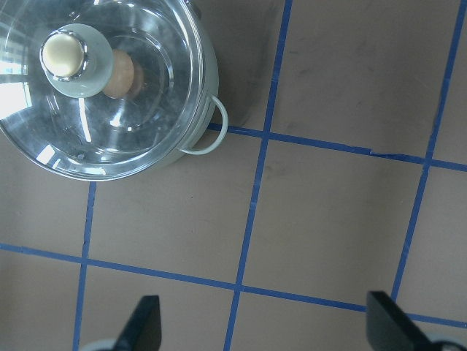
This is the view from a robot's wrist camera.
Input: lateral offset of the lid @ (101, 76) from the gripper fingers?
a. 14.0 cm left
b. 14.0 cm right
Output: a
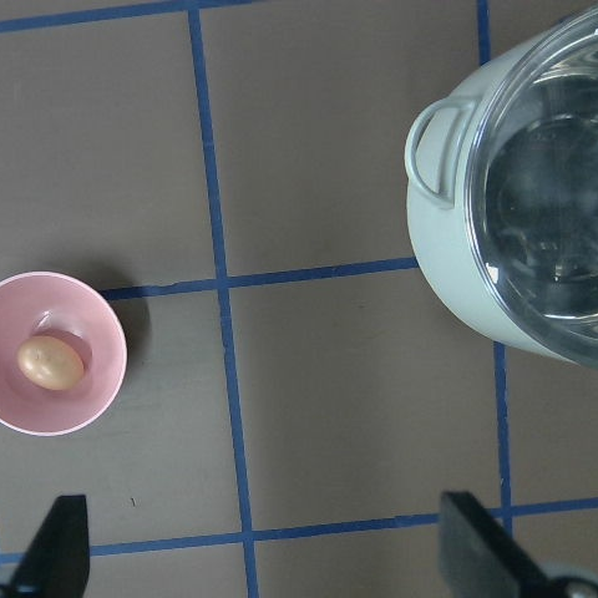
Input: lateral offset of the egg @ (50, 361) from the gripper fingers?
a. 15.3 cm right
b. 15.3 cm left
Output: b
